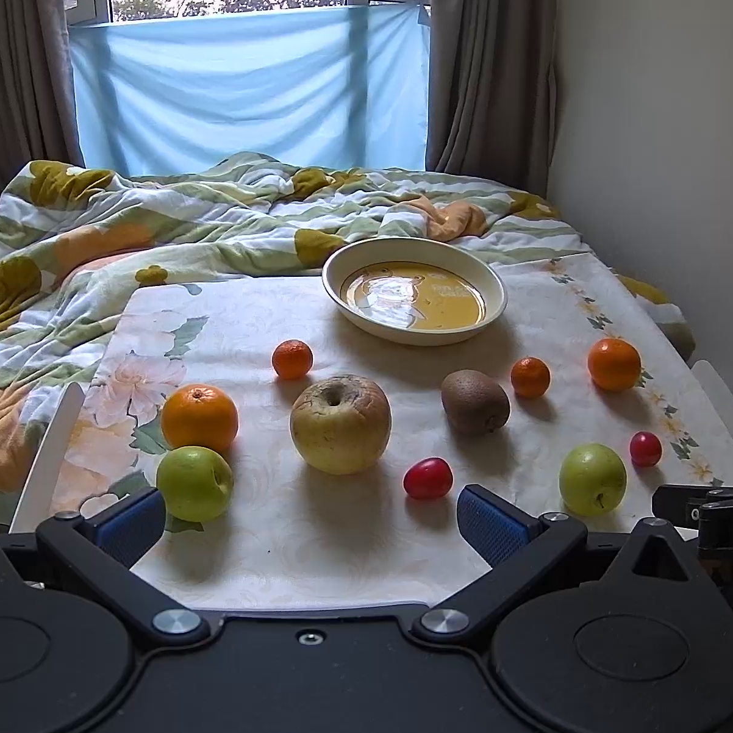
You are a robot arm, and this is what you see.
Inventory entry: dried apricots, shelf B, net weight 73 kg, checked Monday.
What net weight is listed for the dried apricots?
73 kg
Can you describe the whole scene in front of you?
A table with a floral cover holds a scattering of fruit, including green, orange, red and brown ones, along with a round dish with a yellow inside. Behind it is a bed with a rumpled flowered quilt, and beyond that a window partly covered by light blue cloth between dark curtains. My black gripper is visible along the bottom.
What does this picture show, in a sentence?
It shows assorted fruit and a round dish on a floral-covered table beside a bed, seen from above a black gripper.
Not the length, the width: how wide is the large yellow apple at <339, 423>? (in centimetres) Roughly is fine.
7
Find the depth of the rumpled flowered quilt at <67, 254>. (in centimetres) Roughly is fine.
89
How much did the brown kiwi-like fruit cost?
I can't tell its price from the photo.
